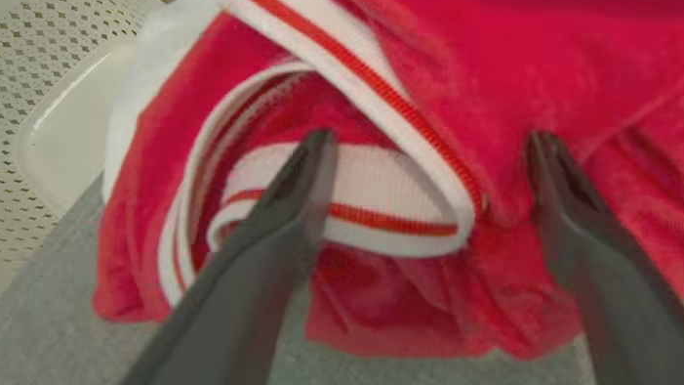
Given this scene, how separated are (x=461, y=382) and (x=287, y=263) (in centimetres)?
6.2

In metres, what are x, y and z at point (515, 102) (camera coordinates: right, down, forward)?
(0.038, -0.019, 0.098)

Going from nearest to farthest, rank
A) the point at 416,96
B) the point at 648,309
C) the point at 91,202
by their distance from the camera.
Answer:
the point at 648,309, the point at 416,96, the point at 91,202

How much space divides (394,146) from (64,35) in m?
0.542

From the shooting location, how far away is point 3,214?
0.467m

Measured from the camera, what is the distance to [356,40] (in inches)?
3.70

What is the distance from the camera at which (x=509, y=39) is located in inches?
3.75

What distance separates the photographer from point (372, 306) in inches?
4.63

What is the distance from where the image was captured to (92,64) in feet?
1.857

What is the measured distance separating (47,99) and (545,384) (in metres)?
0.593

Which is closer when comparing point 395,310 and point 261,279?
point 261,279

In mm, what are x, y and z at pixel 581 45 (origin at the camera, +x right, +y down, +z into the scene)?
(54, -33, 97)

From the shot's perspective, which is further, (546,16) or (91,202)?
(91,202)

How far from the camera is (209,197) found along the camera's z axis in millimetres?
118

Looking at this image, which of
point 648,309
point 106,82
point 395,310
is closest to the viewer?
point 648,309

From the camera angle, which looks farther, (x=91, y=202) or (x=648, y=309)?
(x=91, y=202)

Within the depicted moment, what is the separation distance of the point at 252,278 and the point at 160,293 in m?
0.059

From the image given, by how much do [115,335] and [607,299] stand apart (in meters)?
0.125

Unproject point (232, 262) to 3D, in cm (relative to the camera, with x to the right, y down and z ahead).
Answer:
(-1.6, 1.0, 7.6)

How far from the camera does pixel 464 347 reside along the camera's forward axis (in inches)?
4.50

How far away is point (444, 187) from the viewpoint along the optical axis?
0.097m

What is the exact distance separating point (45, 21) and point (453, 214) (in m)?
0.537

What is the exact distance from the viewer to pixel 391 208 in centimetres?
10.3
